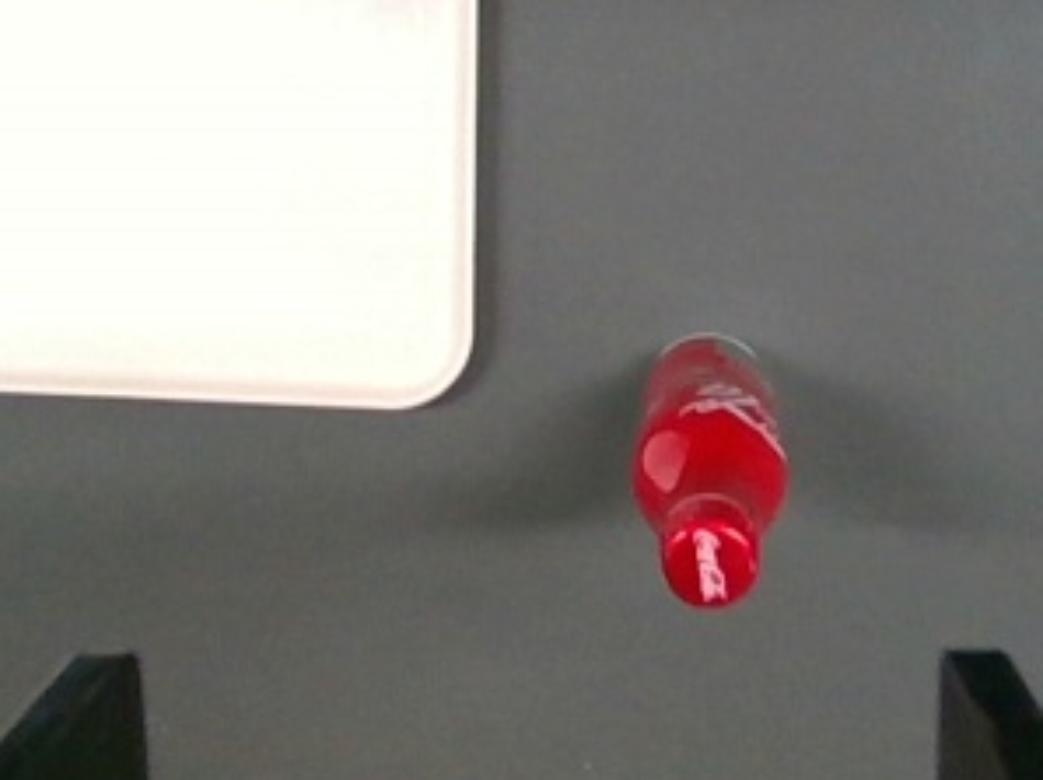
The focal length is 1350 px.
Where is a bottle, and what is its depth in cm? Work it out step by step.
Pixel: (708, 449)
Edge pixels: (635, 472), (785, 472)
Apparent span = 785 − 635 = 150 px
Actual span ≈ 5.0 cm
Depth = focal length × actual span / apparent span = 1350 × 5.0 / 150 = 45.0 cm
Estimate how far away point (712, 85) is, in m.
0.545
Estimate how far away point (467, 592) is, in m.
0.576
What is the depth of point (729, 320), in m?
0.557
